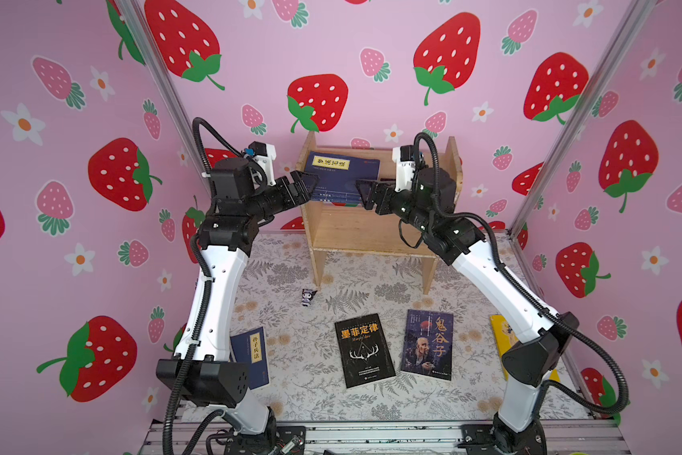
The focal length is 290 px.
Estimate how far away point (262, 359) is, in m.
0.883
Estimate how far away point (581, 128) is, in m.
0.906
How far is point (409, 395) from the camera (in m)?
0.834
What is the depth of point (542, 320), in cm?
46.8
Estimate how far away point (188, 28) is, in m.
0.739
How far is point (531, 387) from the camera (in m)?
0.530
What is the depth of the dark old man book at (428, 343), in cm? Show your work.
Opposite edges: (425, 376), (432, 310)
Actual size ≈ 20.8 cm
Size in the image = √((432 − 425)² + (376 − 310)²) = 66 px
Depth = focal length × actual size / size in the image = 290 × 20.8 / 66 = 91.4 cm
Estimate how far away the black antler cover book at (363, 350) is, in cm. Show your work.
Opposite edges: (355, 317), (371, 382)
Actual size ≈ 20.8 cm
Size in the image = √((371 − 355)² + (382 − 317)²) = 67 px
Depth = focal length × actual size / size in the image = 290 × 20.8 / 67 = 90.0 cm
